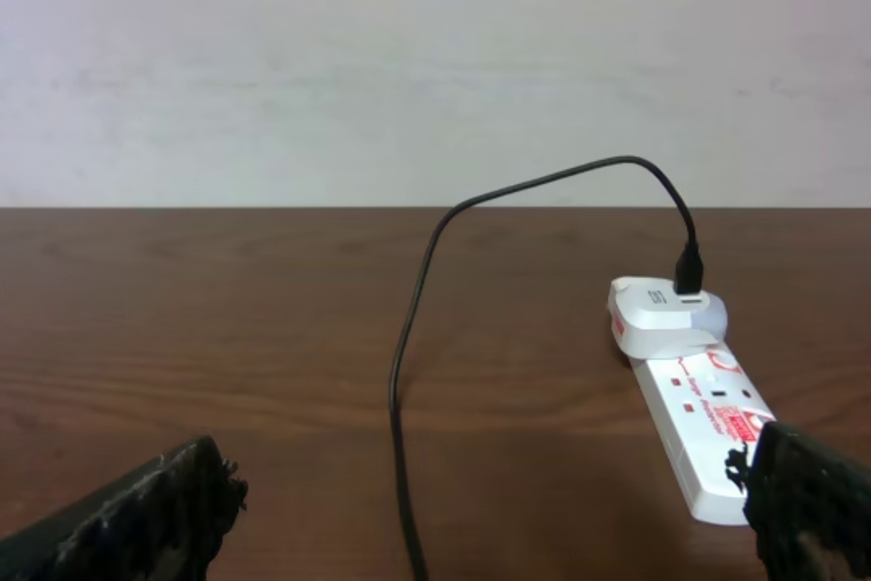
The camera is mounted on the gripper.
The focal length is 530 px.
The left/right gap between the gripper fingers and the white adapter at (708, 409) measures 5 inches to the right.
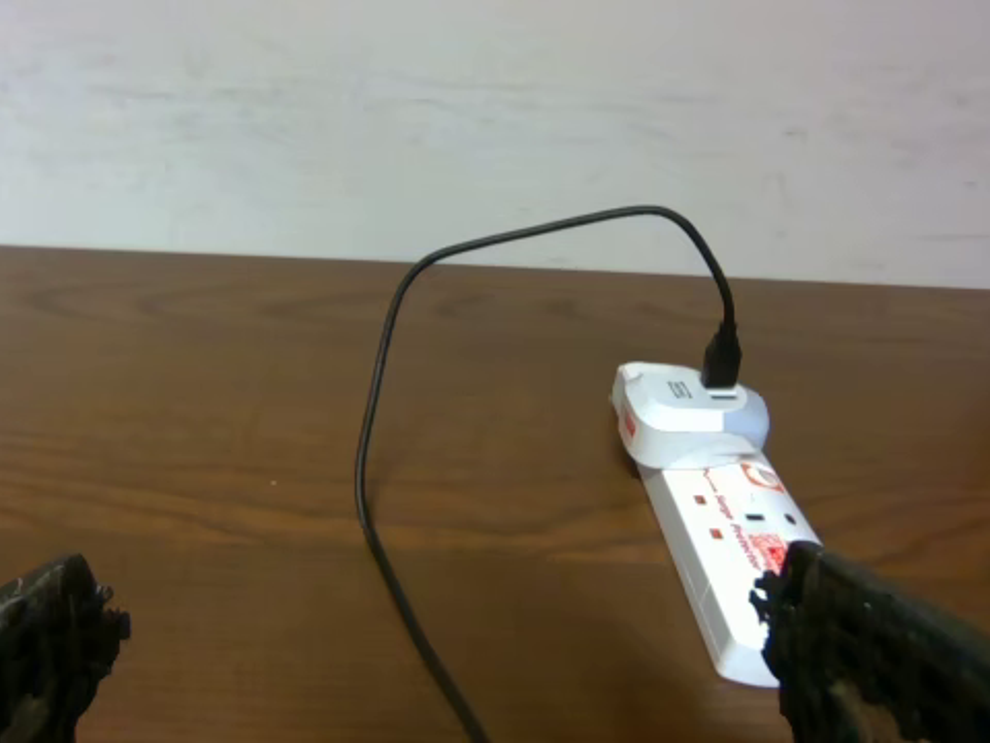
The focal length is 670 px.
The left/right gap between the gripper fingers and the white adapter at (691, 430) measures 5 inches to the right.
